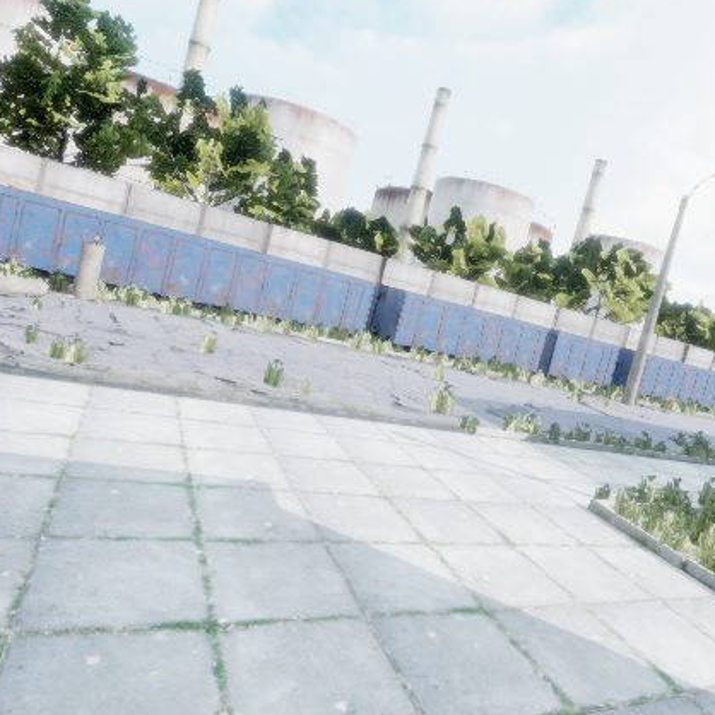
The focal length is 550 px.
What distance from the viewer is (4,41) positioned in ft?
148

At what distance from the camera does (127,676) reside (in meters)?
2.95

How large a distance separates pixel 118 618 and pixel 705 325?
1758 inches

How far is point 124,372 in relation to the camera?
870cm

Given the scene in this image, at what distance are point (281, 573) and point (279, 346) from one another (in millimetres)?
11040

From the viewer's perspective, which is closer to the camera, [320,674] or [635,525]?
[320,674]

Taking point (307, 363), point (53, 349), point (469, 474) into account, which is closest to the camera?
point (469, 474)

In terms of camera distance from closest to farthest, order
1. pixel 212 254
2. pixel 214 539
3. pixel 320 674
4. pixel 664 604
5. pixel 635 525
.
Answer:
pixel 320 674
pixel 214 539
pixel 664 604
pixel 635 525
pixel 212 254

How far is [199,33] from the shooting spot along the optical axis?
160 feet

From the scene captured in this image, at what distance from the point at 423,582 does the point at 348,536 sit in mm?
825

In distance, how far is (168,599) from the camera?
3.61m

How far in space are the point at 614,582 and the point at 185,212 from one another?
901 inches

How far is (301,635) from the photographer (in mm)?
3503

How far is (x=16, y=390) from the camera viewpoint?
681 cm

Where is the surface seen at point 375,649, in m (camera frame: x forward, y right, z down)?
(3.50, 0.13, 1.80)

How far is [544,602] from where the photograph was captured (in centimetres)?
446

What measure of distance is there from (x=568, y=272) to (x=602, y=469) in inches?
1252

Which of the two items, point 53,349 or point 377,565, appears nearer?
point 377,565

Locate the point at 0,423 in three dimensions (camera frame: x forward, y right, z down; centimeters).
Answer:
(578, -339, 61)

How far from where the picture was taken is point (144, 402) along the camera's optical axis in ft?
24.4

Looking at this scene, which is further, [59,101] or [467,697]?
[59,101]

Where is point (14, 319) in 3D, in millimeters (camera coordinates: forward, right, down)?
(10429, -5945, -721)

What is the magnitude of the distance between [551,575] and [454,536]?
3.18ft
